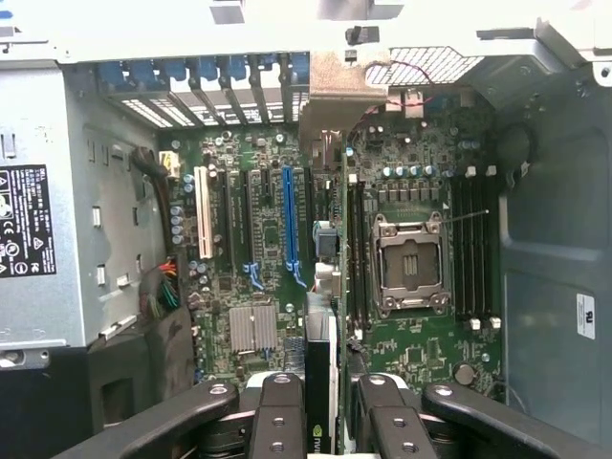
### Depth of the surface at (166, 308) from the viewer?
324 millimetres

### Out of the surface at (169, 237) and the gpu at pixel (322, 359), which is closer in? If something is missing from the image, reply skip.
The gpu at pixel (322, 359)

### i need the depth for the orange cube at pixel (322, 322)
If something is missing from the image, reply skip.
skip

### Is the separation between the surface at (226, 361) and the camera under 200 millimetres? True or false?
False

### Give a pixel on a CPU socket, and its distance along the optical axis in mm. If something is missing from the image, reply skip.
(410, 263), 370 millimetres

